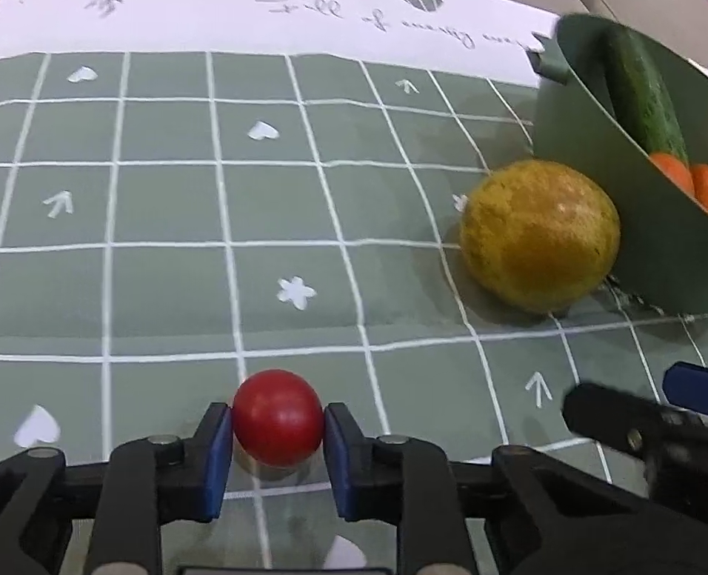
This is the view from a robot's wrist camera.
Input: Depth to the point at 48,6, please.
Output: 11.8 inches
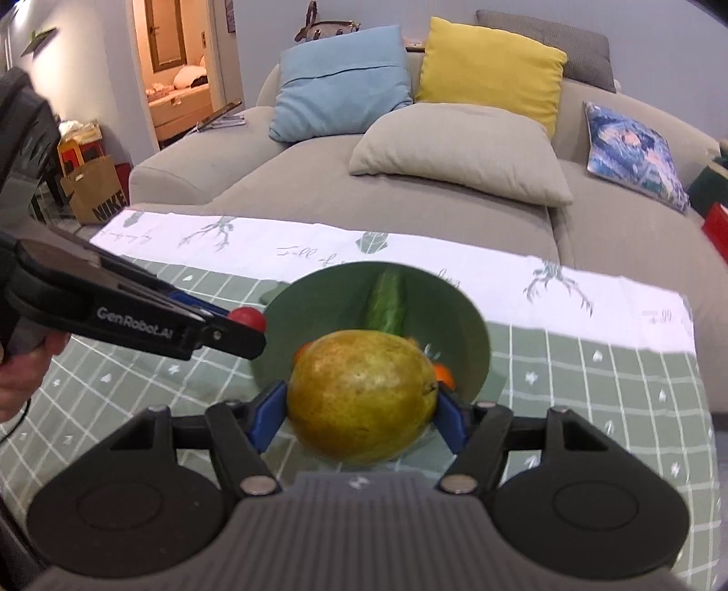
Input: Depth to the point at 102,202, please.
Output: 59.9 inches
